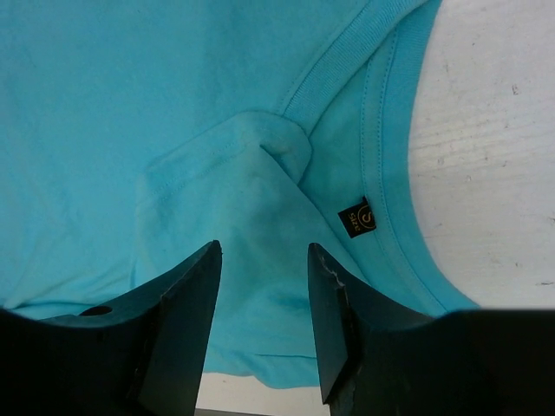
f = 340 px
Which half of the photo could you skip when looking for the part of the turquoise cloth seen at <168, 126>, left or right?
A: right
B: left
A
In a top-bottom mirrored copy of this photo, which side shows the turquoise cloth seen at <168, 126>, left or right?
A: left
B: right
A
